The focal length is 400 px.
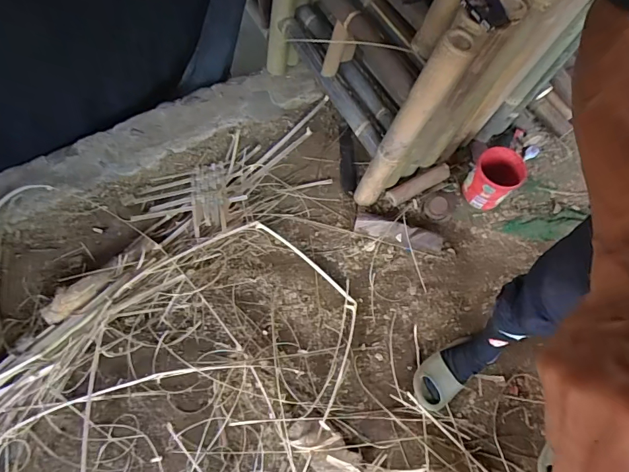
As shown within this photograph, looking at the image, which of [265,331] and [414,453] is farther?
[265,331]

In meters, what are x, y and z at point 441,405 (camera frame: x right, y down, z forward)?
(0.339, 0.452, 1.078)

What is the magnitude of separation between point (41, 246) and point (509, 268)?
146.3 centimetres

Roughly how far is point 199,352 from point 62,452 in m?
0.421

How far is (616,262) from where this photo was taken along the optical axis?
22.4 cm

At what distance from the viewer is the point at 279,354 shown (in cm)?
114.7

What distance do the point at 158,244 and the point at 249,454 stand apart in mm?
646

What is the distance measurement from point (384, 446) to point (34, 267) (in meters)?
1.172

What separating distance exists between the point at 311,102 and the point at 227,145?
345 mm

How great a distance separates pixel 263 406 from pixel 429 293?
0.579 m

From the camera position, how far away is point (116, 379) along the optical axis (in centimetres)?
114.7

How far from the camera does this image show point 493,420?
42.90 inches

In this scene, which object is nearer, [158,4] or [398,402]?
[398,402]

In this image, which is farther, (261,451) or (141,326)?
(141,326)

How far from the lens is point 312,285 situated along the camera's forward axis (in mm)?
1237

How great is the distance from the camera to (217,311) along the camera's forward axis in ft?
3.980

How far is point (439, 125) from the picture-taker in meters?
1.107

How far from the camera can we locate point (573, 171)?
4.544 feet

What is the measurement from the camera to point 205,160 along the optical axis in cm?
138.7

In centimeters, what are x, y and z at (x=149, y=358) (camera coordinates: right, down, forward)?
(-47.4, 35.2, 116.1)

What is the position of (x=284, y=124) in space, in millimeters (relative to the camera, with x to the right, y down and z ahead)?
(-107, -397, 1439)
